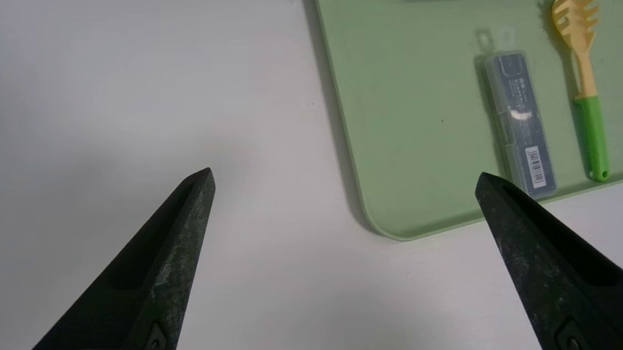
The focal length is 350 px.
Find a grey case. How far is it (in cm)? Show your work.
Position in the image: (520, 122)
Opposite edges: (501, 130), (541, 120)
Size in the image = √((541 − 501)² + (130 − 120)²) = 41 px
Actual size ≈ 3.5 cm
Depth = focal length × actual size ÷ size in the image = 350 × 3.5 ÷ 41 = 29.9 cm
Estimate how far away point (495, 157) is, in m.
0.299
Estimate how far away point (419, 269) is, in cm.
28.1
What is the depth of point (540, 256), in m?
0.086
